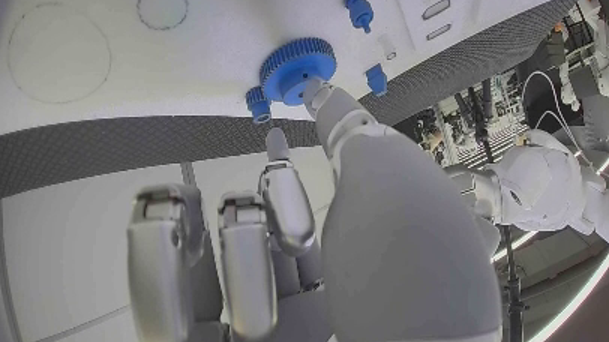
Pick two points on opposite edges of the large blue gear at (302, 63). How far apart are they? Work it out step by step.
Real span ~ 5.8 cm
Opposite edges: (266, 96), (326, 42)
Span in pixels = sqrt((326 - 266)**2 + (96 - 42)**2) = 81 px
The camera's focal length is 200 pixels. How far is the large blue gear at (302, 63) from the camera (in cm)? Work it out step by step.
Distance from the camera = focal length * real span / span in pixels = 200 * 5.8 / 81 = 14.3 cm
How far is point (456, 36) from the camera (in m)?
0.192
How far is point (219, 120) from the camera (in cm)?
20.2
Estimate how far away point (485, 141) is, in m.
0.608
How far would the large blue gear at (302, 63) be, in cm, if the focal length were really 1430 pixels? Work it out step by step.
Distance from the camera = focal length * real span / span in pixels = 1430 * 5.8 / 81 = 102.4 cm
